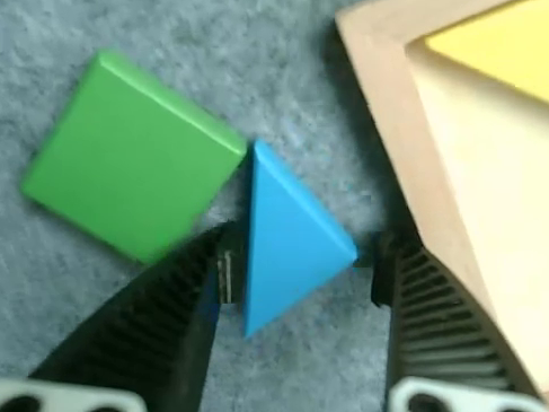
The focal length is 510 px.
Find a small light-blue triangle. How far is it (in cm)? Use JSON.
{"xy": [299, 248], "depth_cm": 11.0}
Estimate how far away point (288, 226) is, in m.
0.108
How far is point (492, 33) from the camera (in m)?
0.093
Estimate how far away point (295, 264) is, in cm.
11.1
